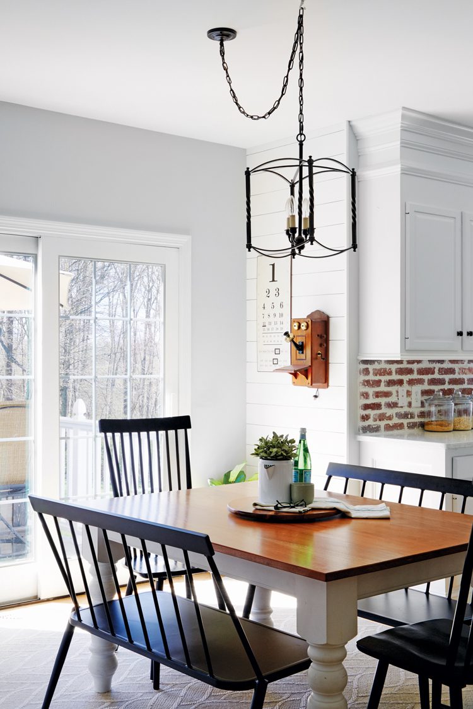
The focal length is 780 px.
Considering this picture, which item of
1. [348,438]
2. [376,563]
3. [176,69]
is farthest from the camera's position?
[348,438]

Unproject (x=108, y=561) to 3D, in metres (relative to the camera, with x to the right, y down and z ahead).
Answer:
(-0.47, 0.77, 2.87)

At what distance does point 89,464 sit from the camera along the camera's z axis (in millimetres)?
4402

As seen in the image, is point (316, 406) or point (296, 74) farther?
point (316, 406)

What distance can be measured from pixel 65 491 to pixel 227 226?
1934 millimetres

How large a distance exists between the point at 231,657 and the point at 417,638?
541mm

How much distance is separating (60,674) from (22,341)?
1.86 meters

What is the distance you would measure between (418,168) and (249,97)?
1.03 metres

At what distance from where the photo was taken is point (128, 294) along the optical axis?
4547 mm

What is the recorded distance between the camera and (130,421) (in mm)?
3582

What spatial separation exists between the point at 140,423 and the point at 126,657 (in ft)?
3.41

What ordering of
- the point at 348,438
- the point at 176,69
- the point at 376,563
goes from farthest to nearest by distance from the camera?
the point at 348,438 > the point at 176,69 > the point at 376,563

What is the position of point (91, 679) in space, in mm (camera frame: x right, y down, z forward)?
(-597, 1337, 3186)

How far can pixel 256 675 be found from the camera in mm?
2010

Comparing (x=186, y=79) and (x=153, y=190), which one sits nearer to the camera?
(x=186, y=79)

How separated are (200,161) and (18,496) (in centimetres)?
229

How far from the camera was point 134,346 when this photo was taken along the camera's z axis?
4.57 m

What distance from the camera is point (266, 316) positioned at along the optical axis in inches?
194

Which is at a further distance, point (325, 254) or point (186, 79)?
point (325, 254)

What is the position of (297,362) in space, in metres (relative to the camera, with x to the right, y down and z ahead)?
(0.36, 0.05, 4.57)

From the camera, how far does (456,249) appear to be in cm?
452

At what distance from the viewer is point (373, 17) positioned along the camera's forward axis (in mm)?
2988

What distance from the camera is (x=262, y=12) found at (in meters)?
2.94
